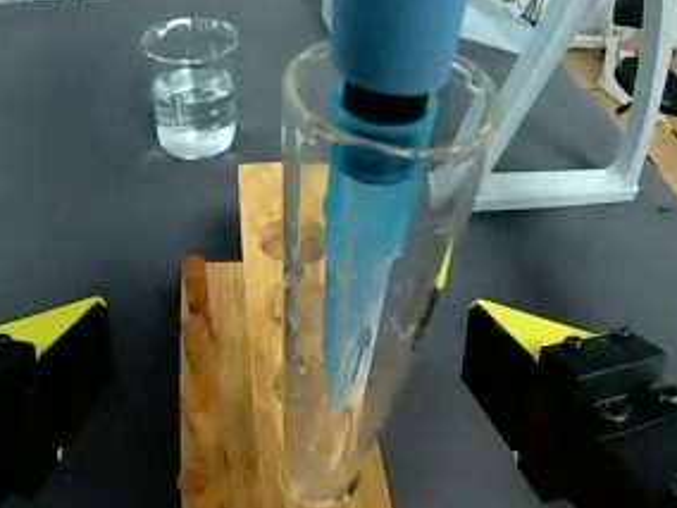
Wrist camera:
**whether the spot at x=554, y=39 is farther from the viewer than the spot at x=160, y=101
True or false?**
false

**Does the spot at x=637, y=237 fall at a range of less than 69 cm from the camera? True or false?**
true

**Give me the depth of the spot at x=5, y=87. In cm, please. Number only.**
37.4

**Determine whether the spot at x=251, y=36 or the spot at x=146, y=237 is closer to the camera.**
spot at x=146, y=237

